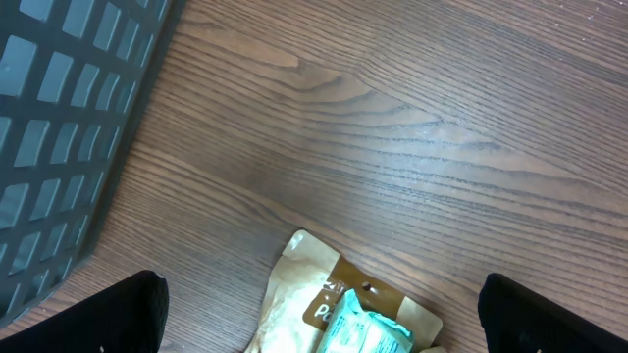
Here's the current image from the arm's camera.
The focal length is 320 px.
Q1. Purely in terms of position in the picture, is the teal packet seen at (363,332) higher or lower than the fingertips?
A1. lower

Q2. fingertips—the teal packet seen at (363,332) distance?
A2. around 7.1 inches

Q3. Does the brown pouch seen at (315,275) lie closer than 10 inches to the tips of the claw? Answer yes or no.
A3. yes

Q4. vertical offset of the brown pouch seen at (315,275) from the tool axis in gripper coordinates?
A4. down: 4.6 inches

